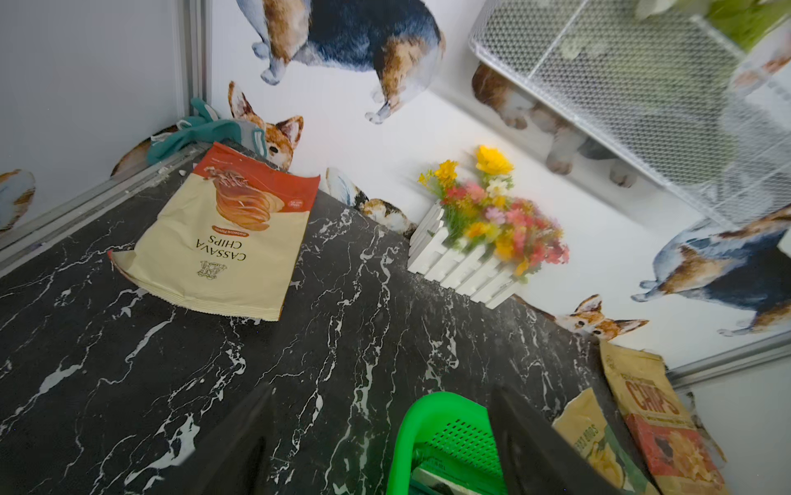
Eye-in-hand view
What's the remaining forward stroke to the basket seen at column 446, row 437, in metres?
0.129 metres
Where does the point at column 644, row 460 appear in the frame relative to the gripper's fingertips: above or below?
below
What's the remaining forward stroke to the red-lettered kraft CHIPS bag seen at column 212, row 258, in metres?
0.261 metres
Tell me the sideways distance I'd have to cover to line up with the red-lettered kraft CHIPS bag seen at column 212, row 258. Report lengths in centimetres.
23.4 centimetres to the left
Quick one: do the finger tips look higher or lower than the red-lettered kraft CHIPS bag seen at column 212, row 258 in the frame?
lower
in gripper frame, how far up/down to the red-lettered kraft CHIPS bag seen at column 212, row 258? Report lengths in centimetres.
9.9 centimetres down
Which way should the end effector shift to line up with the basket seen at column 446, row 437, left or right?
right
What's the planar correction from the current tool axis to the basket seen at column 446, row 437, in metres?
0.069 metres to the right and 0.247 metres down
